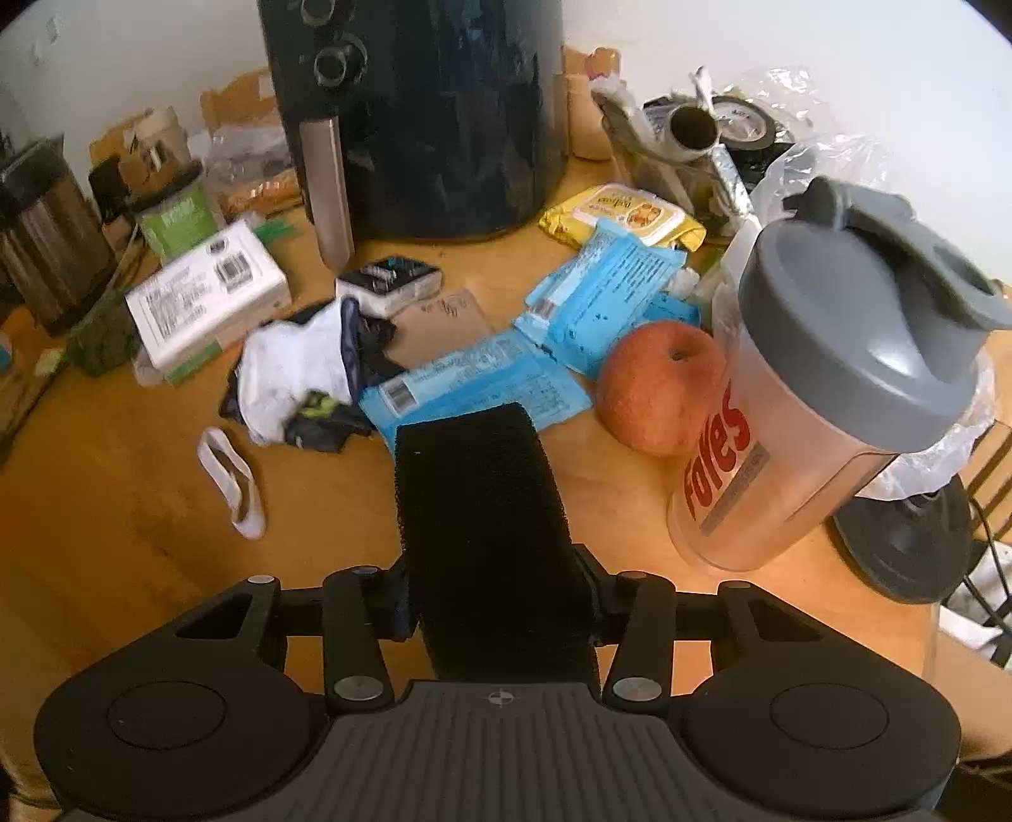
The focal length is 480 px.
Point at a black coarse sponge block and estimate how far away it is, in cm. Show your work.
Pixel: (497, 583)
Endpoints: (408, 577), (571, 543)
Size in the image = √((571 - 408)² + (577 - 543)²) = 167 px
Physical size ≈ 4.1 cm
Depth = focal length × physical size / size in the image = 480 × 4.1 / 167 = 11.8 cm
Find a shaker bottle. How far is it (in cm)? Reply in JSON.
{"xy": [866, 320], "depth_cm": 9.0}
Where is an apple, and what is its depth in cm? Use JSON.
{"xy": [658, 380], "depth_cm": 22.9}
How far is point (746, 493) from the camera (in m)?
0.162
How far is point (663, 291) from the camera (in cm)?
30.8
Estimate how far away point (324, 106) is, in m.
0.279
